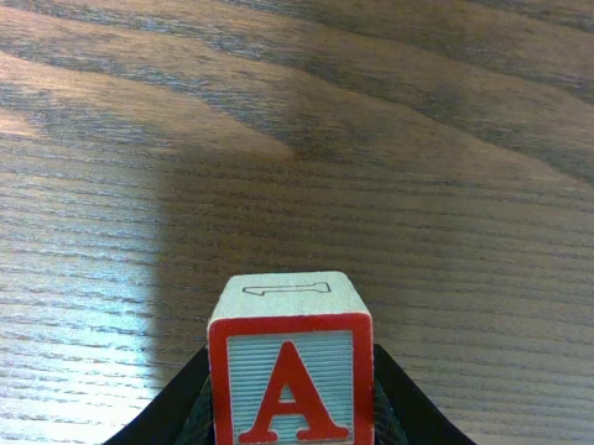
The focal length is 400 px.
1. Give the 3D distance separating the point at [546, 118] and the point at [548, 242].
(a) 192 mm
(b) 32 mm
(c) 59 mm
(d) 106 mm
b
2. What's the depth to the point at [423, 270]?
(a) 104 mm
(b) 197 mm
a
3. Which is the closer of the two, the point at [204, 372] or the point at [546, 118]?
(a) the point at [204, 372]
(b) the point at [546, 118]
a
4. I want to know how far the point at [548, 242] is from the camera.
(a) 165 mm
(b) 106 mm
b
5. Say the depth of the point at [345, 261].
(a) 102 mm
(b) 367 mm
(c) 696 mm
(d) 194 mm
a
6. Work out how far the point at [236, 147] is from the camera's viewpoint.
(a) 29 mm
(b) 97 mm
(c) 53 mm
b
7. Range to the point at [545, 193]?
(a) 336 mm
(b) 104 mm
(c) 58 mm
(d) 187 mm
b
8. If you measured straight from the point at [204, 372] to the point at [545, 193] with a ruler, what would you get?
(a) 156 mm
(b) 34 mm
(c) 57 mm
(d) 94 mm
d
